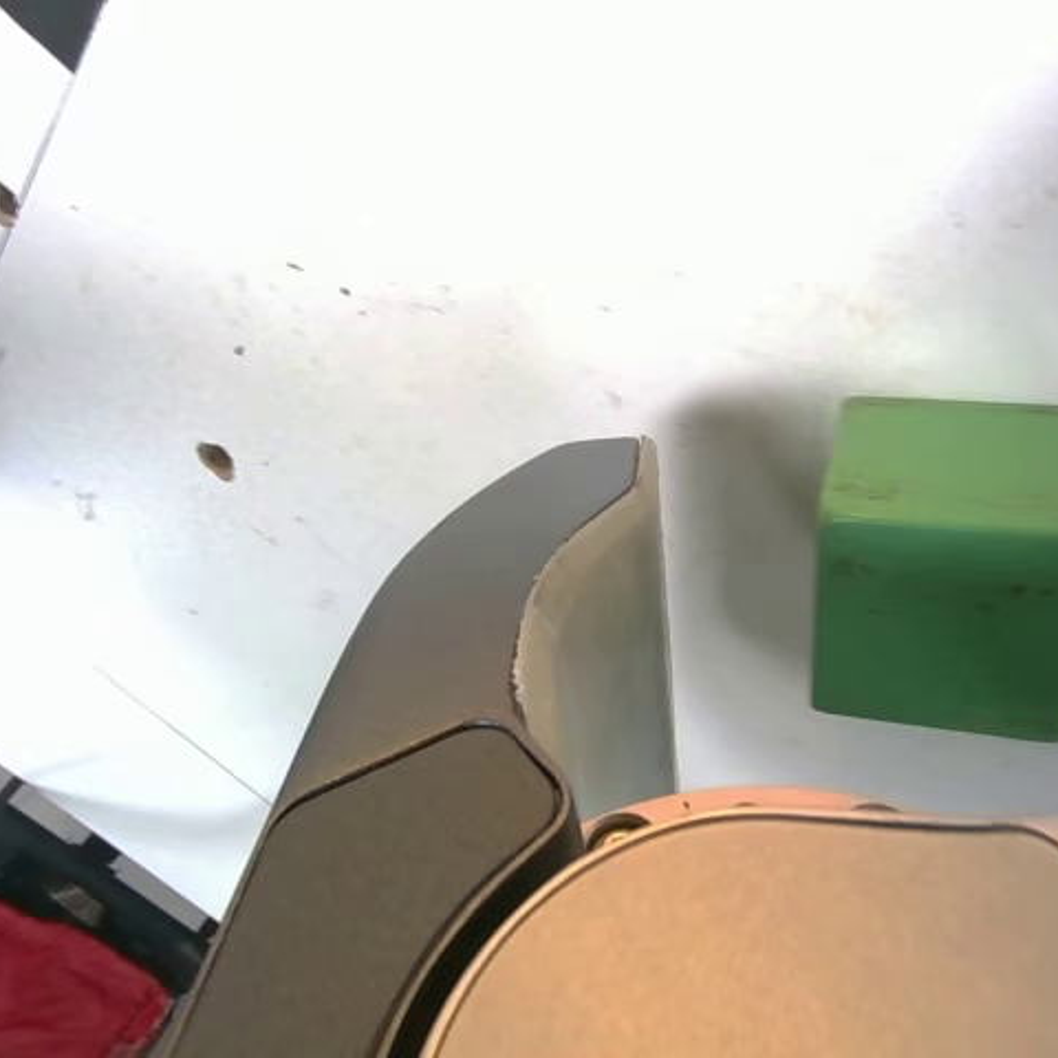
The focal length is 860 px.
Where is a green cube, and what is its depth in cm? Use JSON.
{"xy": [968, 516], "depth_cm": 11.3}
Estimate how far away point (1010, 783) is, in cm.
19.4
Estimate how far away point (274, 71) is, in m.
0.148
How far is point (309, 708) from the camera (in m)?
0.253
